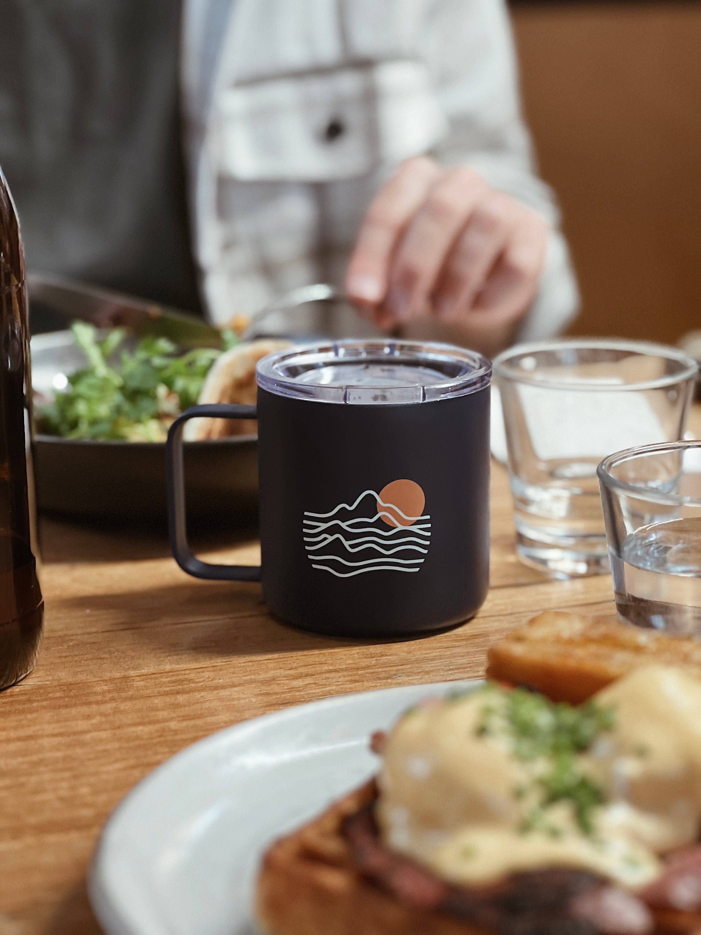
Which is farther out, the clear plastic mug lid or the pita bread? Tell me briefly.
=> the pita bread
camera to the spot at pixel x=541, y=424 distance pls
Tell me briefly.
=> 60.6cm, roughly.
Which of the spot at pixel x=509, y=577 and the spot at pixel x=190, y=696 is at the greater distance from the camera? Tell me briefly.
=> Probably the spot at pixel x=509, y=577.
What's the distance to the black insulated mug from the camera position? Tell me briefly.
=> About 52.1cm from the camera.
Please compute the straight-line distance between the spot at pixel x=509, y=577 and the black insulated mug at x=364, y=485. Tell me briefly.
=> Close to 10.1cm.
